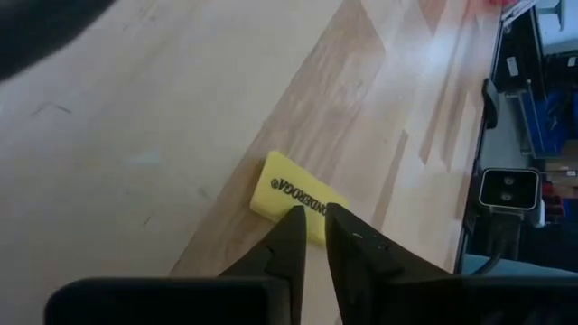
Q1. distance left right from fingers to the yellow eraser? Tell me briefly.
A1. Roughly 0.4 inches left for the yellow eraser.

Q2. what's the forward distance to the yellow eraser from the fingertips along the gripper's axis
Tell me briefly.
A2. About 0.4 inches.

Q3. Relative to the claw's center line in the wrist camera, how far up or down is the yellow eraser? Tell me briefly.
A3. Target offset 0.3 inches up.

